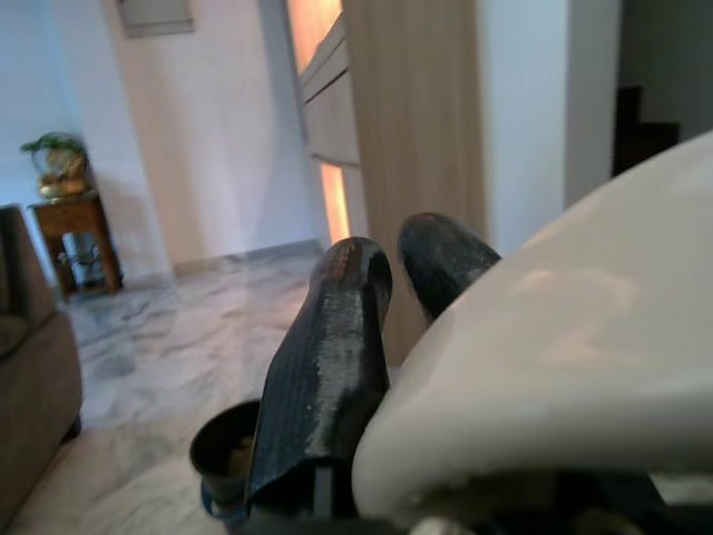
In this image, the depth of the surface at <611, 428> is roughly five centimetres.
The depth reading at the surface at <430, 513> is seven centimetres.
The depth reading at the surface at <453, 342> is eight centimetres.
